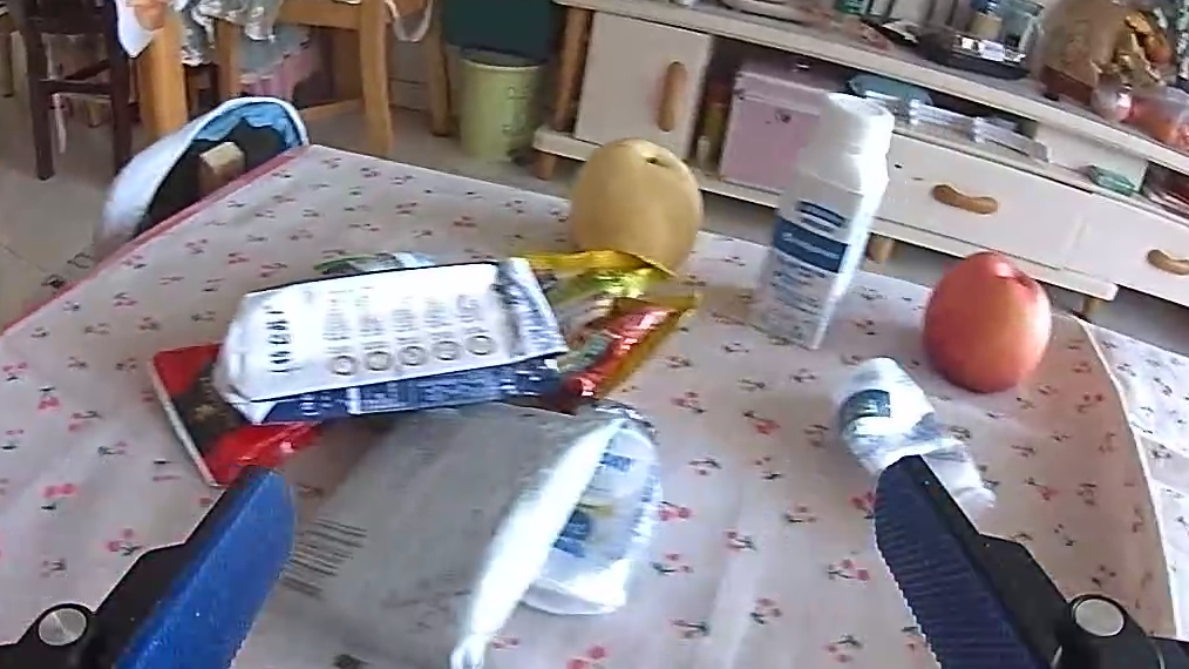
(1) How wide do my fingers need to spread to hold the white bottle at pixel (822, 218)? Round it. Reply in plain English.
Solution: I'd estimate 5 centimeters.
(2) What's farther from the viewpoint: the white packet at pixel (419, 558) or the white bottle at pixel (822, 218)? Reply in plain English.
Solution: The white bottle lies farther out.
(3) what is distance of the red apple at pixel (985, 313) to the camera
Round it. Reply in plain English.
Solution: It's about 35 centimeters away.
